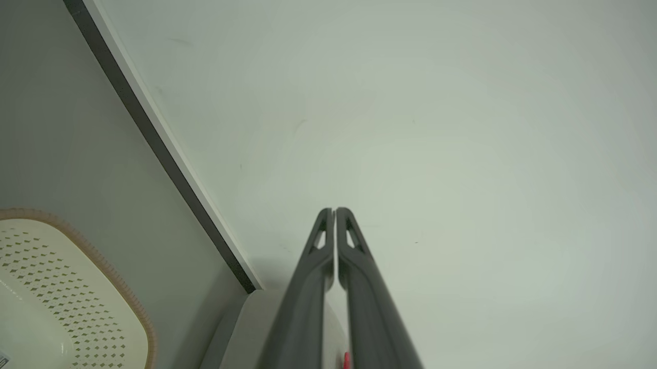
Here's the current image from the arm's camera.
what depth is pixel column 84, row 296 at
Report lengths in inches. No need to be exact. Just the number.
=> 13
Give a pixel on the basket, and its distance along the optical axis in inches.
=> column 66, row 296, 13 inches
